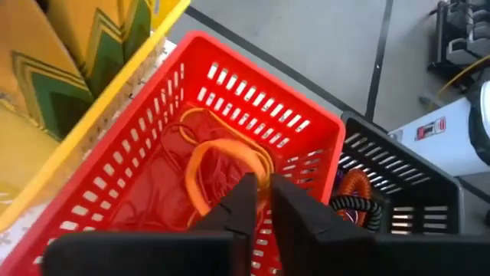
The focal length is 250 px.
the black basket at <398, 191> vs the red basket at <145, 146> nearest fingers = the red basket
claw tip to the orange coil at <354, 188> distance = 11.8 centimeters
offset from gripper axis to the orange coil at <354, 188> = 7.8 centimeters to the right, then 4.9 centimeters down
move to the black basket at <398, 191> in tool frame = 12.1 centimeters to the right, then 5.8 centimeters down, then 8.4 centimeters forward
